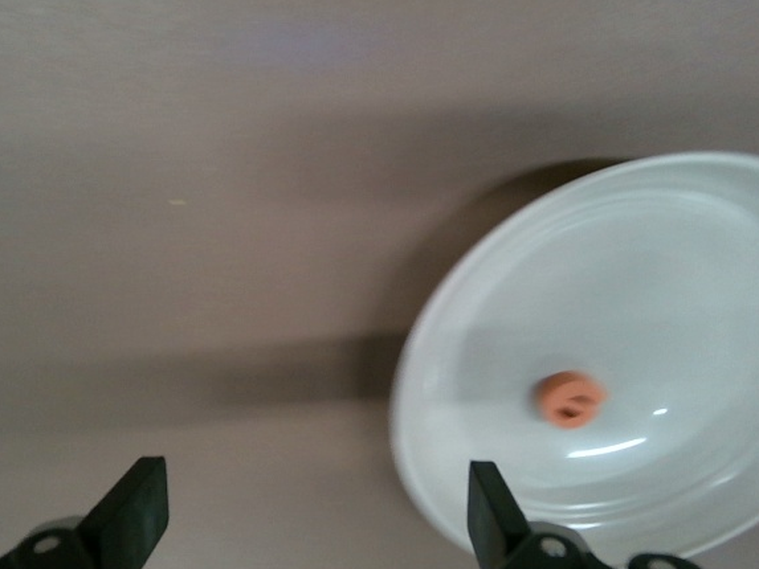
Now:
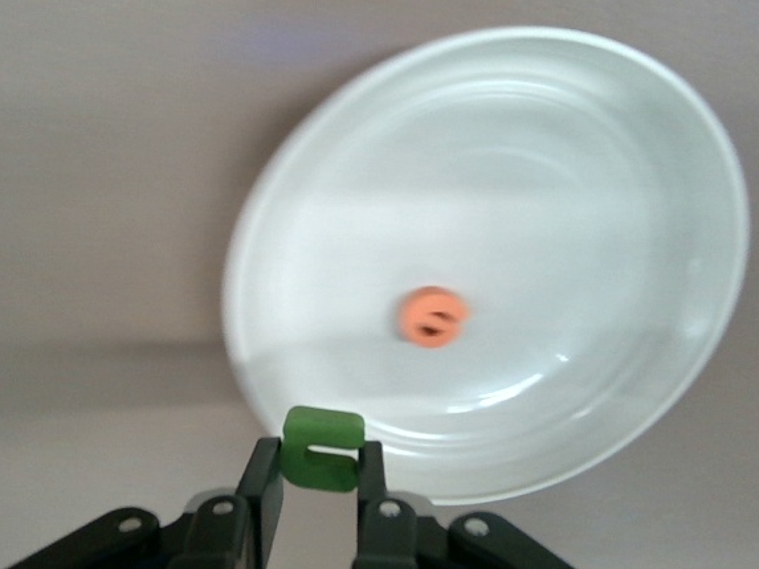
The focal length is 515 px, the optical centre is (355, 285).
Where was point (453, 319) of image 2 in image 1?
[591, 402]
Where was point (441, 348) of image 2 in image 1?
[577, 428]
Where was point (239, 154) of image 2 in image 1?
[395, 264]
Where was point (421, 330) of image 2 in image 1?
[560, 413]
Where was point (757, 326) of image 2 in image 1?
out of view
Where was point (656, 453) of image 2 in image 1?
out of view
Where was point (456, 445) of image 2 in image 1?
[590, 515]
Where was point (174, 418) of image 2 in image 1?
[324, 498]
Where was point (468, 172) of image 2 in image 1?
[606, 268]
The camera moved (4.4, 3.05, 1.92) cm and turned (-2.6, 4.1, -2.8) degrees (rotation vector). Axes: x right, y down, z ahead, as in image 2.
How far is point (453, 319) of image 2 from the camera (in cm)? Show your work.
In image 1: (591, 402)
Lens distortion: small
Without the rotation = (591, 402) rotated by (2.6, -4.1, 2.8) degrees = (541, 385)
Shift in x = 541 - 453 = 88 px
Pixels from centre = 541 - 355 = 186 px
Depth = (focal length * move right - pixels from centre * move ahead) / shift = (515 * 4.4 - 186 * 1.92) / 88 = (2266 - 357.12) / 88 = 1908.88 / 88 = 21.7 cm
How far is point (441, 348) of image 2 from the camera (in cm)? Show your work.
In image 1: (577, 428)
Lens distortion: small
Without the rotation = (577, 428) rotated by (2.6, -4.1, 2.8) degrees = (526, 409)
Shift in x = 526 - 441 = 85 px
Pixels from centre = 526 - 355 = 171 px
Depth = (focal length * move right - pixels from centre * move ahead) / shift = (515 * 4.4 - 171 * 1.92) / 85 = (2266 - 328.32) / 85 = 1937.68 / 85 = 22.8 cm
